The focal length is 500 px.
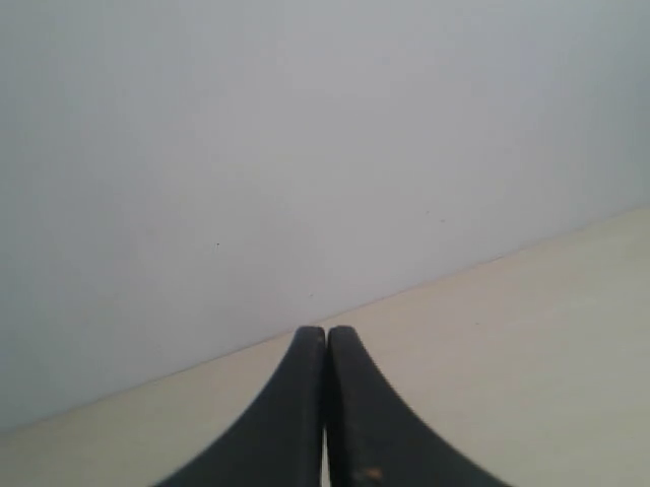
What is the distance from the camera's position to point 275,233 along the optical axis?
650 millimetres

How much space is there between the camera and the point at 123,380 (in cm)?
72.0

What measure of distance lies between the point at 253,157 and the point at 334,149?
0.327ft

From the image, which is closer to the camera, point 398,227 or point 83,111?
point 83,111

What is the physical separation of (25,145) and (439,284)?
1.763 ft

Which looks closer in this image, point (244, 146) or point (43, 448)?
point (244, 146)

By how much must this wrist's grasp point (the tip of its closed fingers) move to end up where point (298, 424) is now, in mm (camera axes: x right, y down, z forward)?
(-3, -1, -44)

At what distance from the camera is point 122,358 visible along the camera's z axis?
707mm

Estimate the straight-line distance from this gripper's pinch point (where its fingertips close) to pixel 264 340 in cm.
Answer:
60.7

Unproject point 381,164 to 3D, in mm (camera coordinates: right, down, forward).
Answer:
(72, -73, 622)

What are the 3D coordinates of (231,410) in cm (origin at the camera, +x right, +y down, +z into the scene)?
(-10.8, 21.8, 58.5)

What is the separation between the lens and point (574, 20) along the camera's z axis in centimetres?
57.0

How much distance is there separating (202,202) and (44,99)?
207 mm

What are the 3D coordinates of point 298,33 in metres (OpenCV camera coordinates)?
(-0.028, -0.210, 0.557)

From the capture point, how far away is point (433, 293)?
65.6 cm

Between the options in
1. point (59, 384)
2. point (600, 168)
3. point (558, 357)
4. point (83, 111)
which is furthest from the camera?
point (59, 384)

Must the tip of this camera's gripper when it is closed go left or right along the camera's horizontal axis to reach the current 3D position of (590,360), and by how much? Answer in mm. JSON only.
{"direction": "right", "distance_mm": 235}

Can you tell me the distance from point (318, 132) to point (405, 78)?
0.119 metres

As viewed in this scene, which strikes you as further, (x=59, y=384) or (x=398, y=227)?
(x=59, y=384)

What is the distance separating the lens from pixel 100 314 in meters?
0.680

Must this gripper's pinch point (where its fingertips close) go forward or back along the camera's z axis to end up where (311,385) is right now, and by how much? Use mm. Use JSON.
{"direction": "back", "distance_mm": 32}

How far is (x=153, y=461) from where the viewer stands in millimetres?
552

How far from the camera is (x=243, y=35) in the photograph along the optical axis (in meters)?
0.554

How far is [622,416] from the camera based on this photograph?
1.244ft

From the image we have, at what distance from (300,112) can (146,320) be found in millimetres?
353

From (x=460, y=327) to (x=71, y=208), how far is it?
1.600ft

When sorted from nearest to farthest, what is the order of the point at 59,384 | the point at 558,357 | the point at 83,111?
the point at 558,357 < the point at 83,111 < the point at 59,384
